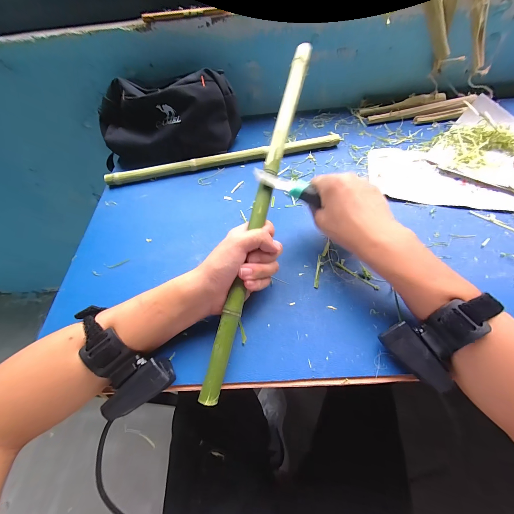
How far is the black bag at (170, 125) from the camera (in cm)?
48.8
